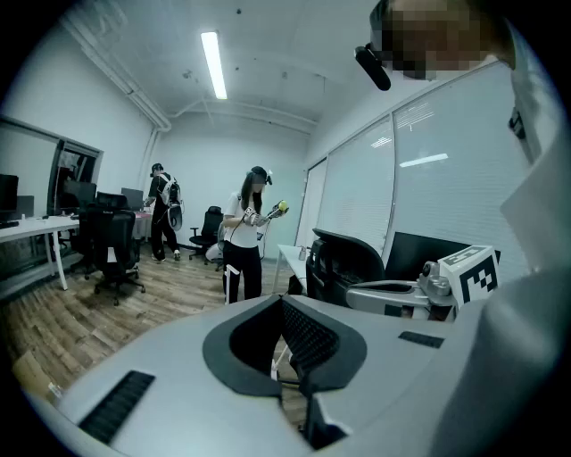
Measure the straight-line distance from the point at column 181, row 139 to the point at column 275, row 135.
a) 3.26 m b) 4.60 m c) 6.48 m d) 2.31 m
d
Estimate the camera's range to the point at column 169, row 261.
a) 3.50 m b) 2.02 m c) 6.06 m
b
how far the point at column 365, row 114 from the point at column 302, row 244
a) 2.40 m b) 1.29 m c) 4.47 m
a
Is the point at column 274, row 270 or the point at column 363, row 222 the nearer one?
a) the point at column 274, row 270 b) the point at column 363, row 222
b
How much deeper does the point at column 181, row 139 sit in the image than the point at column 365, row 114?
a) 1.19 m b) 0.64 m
a
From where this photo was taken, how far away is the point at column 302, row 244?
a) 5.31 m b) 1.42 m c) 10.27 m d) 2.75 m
d
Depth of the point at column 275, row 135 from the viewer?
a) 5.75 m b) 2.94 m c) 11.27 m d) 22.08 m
b
